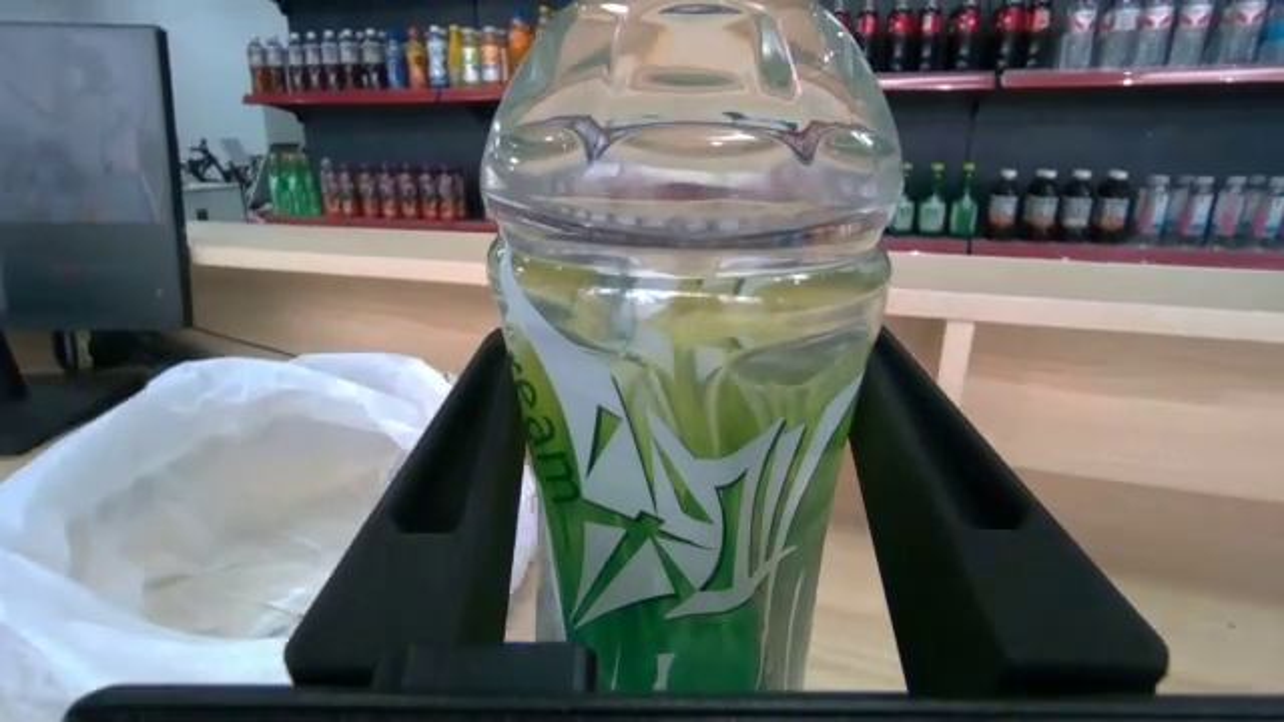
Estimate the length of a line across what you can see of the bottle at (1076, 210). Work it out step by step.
Physical size ≈ 19.7 cm
Opposite edges: (1076, 169), (1076, 241)
Apparent size = 241 − 169 = 72 px
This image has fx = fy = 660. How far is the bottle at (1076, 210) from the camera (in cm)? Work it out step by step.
Depth = focal length × physical size / apparent size = 660 × 19.7 / 72 = 180.6 cm
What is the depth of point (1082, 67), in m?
1.66
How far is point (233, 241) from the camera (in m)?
0.67
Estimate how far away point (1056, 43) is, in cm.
166.8
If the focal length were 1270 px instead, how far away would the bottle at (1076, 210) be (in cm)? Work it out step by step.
Depth = focal length × physical size / apparent size = 1270 × 19.7 / 72 = 347.5 cm
